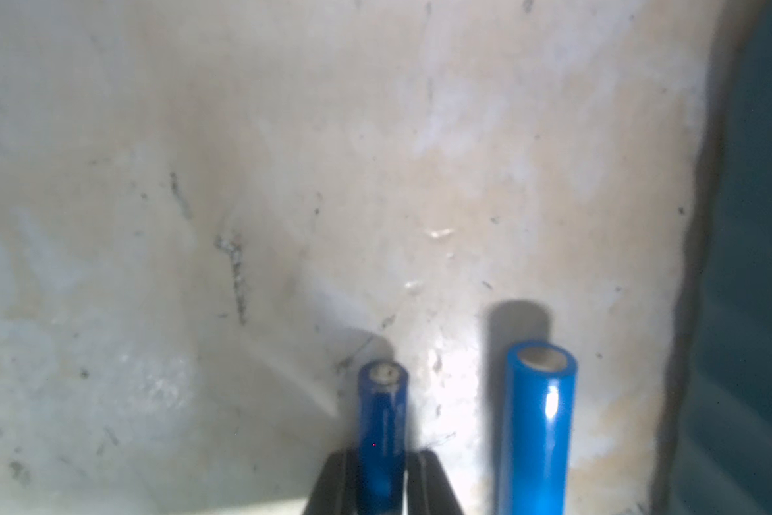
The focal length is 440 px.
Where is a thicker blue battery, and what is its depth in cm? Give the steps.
Pixel: (533, 461)
Endpoints: (499, 460), (567, 466)
Apparent size = sqrt((567 - 499)**2 + (466 - 460)**2) = 68 px
True size ~ 1.4 cm
Distance from the camera = focal length * true size / apparent size = 440 * 1.4 / 68 = 9.1 cm
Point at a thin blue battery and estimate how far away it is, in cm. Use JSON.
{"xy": [382, 420], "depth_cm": 8.3}
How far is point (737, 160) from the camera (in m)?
0.09
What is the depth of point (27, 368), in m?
0.08
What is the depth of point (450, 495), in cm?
7.9
